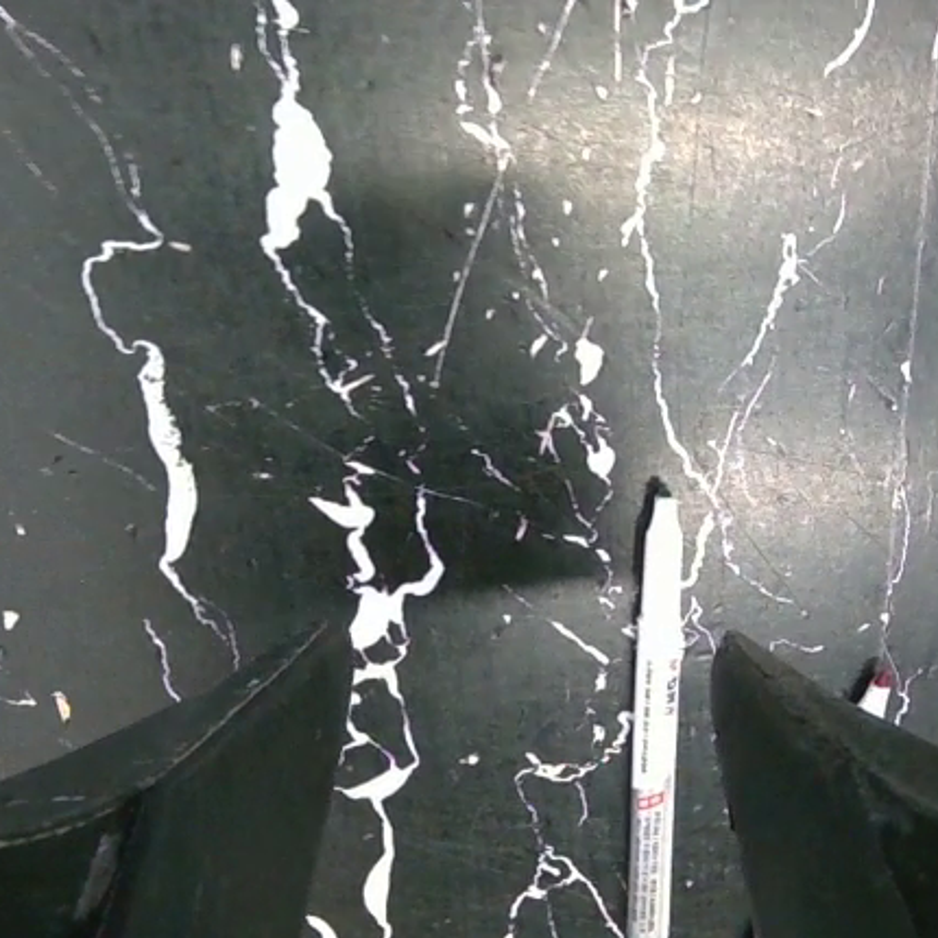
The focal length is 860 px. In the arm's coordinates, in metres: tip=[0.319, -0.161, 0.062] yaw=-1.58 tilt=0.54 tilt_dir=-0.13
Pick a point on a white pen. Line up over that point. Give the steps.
White pen: pixel (662, 590)
Spot straight below the gripper: (516, 545)
Offset right in the image ≈ 0.032 m
Offset up in the image ≈ -0.010 m
Image right, in the arm's axes = (cos(yaw), sin(yaw)) = (cos(-1.58), sin(-1.58)) = (-0.009, -1.000)
Image up, in the arm's axes = (-sin(yaw), cos(yaw)) = (1.000, -0.009)
Move = offset right × image right + offset up × image up = 0.032 × (-0.009, -1.000) + (-0.010) × (1.000, -0.009) = (-0.010, -0.032) m
New position = tip + move = (0.319, -0.161) + (-0.010, -0.032) = (0.309, -0.193) m
Distance to move = √((-0.010)² + (-0.032)²) = 0.034 m
Already lined up (within 0.02 m)? 0.034 ≥ 0.02, so no
